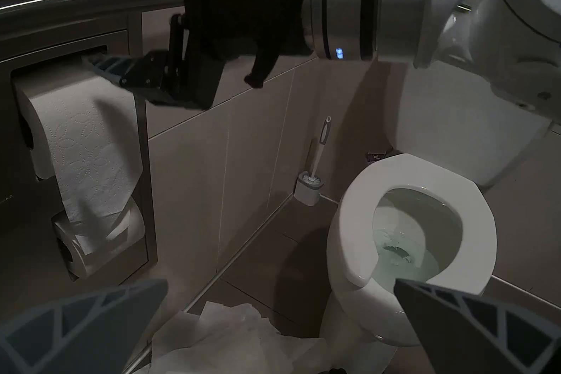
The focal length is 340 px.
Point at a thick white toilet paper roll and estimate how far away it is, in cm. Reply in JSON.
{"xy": [83, 122], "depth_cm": 36.4}
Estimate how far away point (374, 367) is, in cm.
83.1
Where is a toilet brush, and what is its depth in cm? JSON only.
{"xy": [310, 183], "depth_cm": 140.0}
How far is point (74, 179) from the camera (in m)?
0.381
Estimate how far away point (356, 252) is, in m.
0.642
